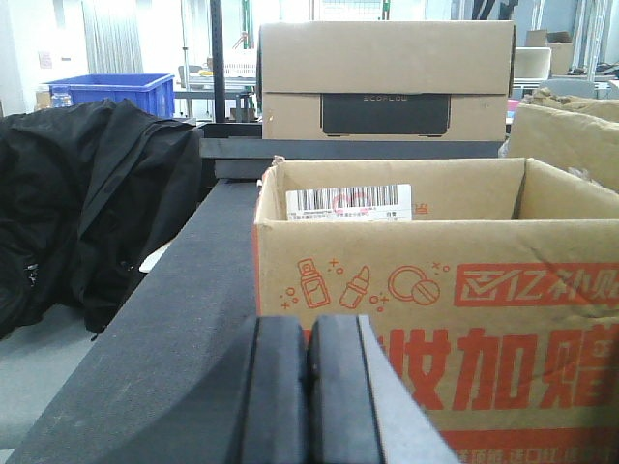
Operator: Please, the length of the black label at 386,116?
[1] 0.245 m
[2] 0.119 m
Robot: [1] 0.245 m
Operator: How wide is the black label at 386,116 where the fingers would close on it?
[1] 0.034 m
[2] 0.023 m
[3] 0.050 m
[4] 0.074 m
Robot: [4] 0.074 m
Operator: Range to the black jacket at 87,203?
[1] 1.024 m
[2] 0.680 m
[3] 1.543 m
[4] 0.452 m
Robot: [1] 1.024 m
